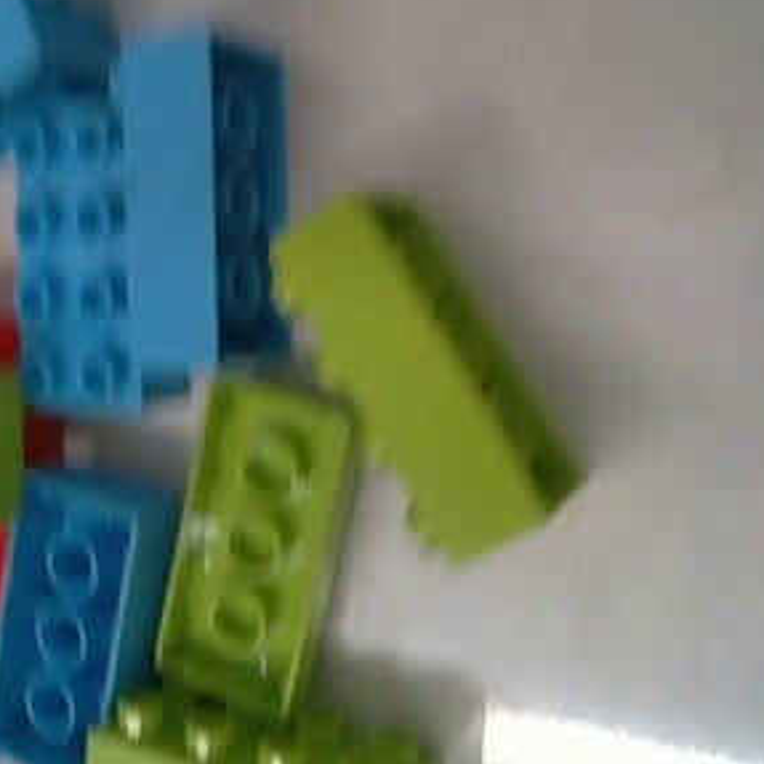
How far does the lime green lego @ <366, 272> lie from the point of view of this shot? 6.9 inches
What is the length of the lime green lego @ <366, 272> at its widest or tallest, whichever is longer? 2.4 inches
